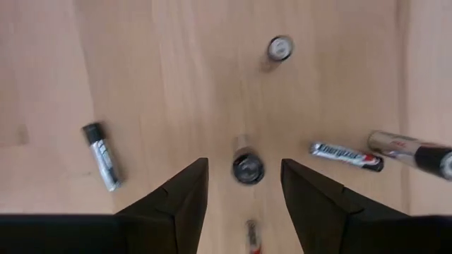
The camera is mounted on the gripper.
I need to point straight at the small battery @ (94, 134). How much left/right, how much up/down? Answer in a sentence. Correction is 91 millimetres left and 5 millimetres up.
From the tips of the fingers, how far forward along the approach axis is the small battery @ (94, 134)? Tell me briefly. Approx. 32 millimetres.
